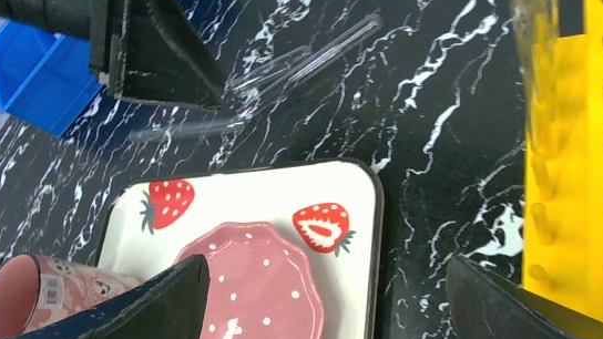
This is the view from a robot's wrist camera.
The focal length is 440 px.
[request] If you cut the picture in two and binned the half with the part of the yellow holed plastic rack seen at 601,222, which half, left or right, did you bin? Return JSON.
[reply] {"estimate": "right"}
[request] After a pan to centre the yellow holed plastic rack seen at 601,222 that goes twice as far as needed, on which side of centre does the yellow holed plastic rack seen at 601,222 end up, left or right? Return JSON.
[reply] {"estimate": "left"}
